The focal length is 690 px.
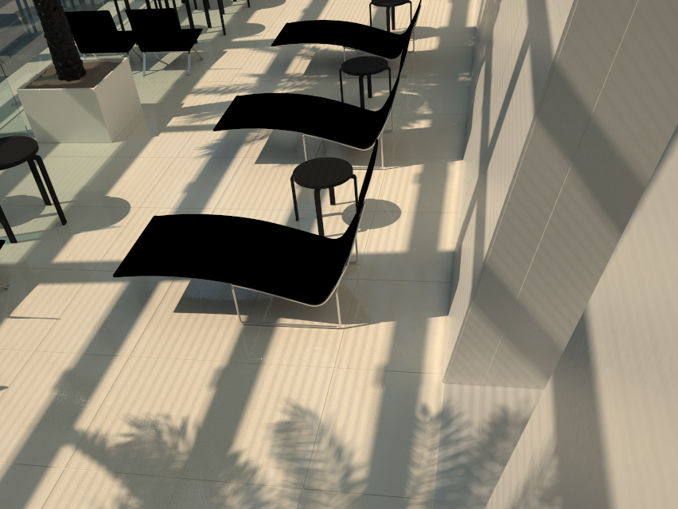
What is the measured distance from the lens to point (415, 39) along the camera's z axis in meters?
11.0

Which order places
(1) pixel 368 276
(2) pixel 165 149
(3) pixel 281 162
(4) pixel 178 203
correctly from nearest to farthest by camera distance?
(1) pixel 368 276 → (4) pixel 178 203 → (3) pixel 281 162 → (2) pixel 165 149

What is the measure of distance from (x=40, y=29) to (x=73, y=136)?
8.09ft

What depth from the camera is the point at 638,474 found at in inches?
52.3

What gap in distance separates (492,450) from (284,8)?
33.8ft

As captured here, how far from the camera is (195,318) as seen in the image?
5.76m

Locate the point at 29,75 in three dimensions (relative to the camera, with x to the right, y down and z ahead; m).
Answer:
(-4.22, -2.38, 10.16)

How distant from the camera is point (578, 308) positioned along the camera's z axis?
4.33 metres

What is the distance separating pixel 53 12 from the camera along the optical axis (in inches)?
336

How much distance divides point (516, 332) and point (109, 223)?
4.46m

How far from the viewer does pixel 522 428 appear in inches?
175

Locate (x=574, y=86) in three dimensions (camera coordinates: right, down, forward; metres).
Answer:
(1.16, -0.81, 3.64)

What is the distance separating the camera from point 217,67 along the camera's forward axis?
10.7m

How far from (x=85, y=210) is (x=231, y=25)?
19.5 feet

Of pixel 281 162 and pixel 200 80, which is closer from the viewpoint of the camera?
pixel 281 162

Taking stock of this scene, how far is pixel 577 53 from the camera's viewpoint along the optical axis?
11.7 feet

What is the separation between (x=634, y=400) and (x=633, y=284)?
0.32 meters

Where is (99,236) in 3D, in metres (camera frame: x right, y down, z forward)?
(-2.35, -0.16, 6.99)

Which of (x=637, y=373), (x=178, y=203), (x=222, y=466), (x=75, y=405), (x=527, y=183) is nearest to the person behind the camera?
(x=637, y=373)

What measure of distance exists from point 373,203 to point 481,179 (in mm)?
1756

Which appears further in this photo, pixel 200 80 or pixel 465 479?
pixel 200 80

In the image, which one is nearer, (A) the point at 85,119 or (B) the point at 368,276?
(B) the point at 368,276

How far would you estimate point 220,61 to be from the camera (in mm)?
10924
